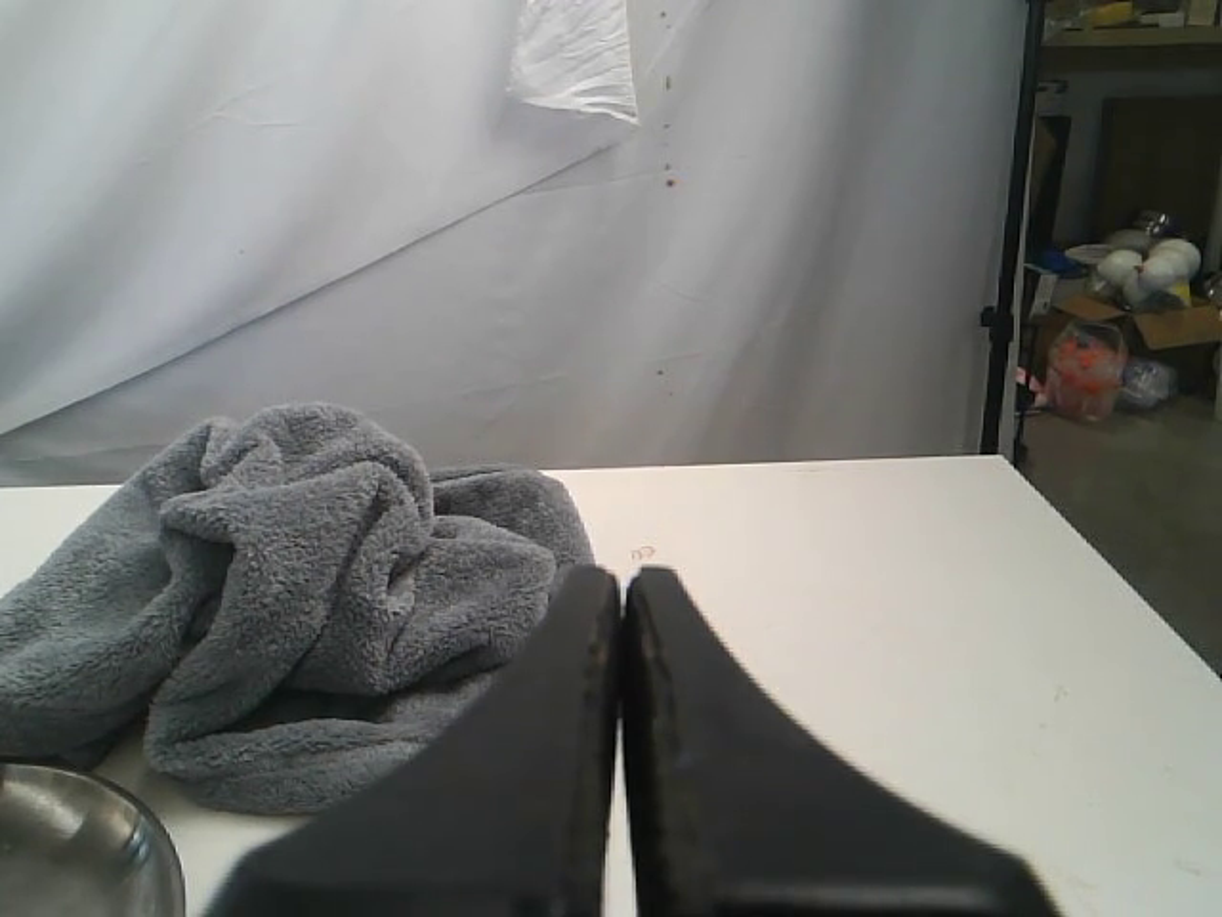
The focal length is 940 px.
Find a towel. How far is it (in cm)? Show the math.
Location: (291, 597)
Endpoints: (238, 811), (337, 406)
Size in pixels = sqrt((337 - 238)^2 + (811 - 406)^2) = 417 px
True size: about 19.3 cm
Depth = focal length * true size / size in pixels = 940 * 19.3 / 417 = 43.5 cm
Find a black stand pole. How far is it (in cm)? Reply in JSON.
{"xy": [999, 316], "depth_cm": 124.7}
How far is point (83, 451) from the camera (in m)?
1.243
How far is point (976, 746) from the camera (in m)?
0.429
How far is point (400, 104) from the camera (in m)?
1.127
